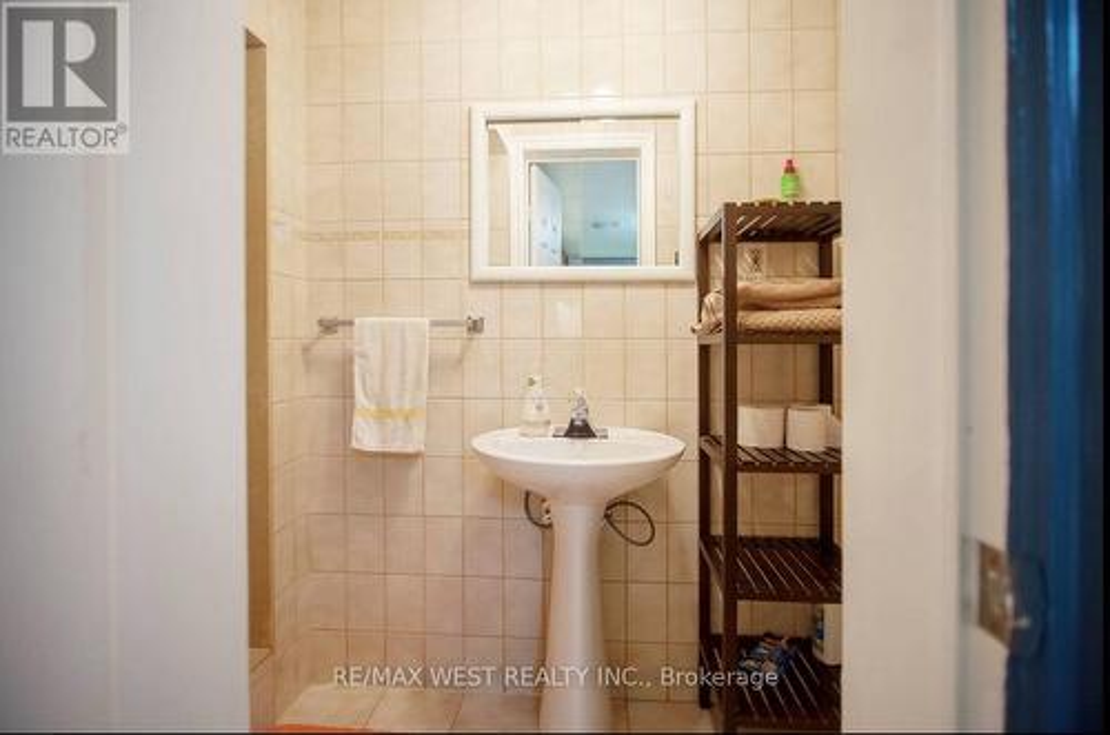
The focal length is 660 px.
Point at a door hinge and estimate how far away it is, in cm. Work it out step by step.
Position in the image: (1011, 598)
Opposite edges: (997, 549), (1024, 653)
Apparent span = √((1024 - 997)² + (653 - 549)²) = 107 px
True span ≈ 10.7 cm
Depth = focal length × true span / apparent span = 660 × 10.7 / 107 = 66.0 cm
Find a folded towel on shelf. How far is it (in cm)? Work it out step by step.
Position in the image: (778, 307)
Opposite edges: (691, 325), (840, 300)
Apparent span = √((840 - 691)² + (325 - 300)²) = 151 px
True span ≈ 30.1 cm
Depth = focal length × true span / apparent span = 660 × 30.1 / 151 = 131.6 cm
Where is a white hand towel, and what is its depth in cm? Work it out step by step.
Position in the image: (391, 385)
Opposite edges: (389, 451), (394, 318)
Apparent span = √((394 - 389)² + (451 - 318)²) = 133 px
True span ≈ 32.3 cm
Depth = focal length × true span / apparent span = 660 × 32.3 / 133 = 160.3 cm
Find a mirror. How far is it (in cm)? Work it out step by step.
Position in the image: (582, 192)
Opposite edges: (471, 196), (691, 187)
Apparent span = √((691 - 471)² + (196 - 187)²) = 220 px
True span ≈ 53.5 cm
Depth = focal length × true span / apparent span = 660 × 53.5 / 220 = 160.5 cm
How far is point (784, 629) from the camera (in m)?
1.59
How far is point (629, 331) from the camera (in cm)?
161.9
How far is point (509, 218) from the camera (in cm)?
163.3
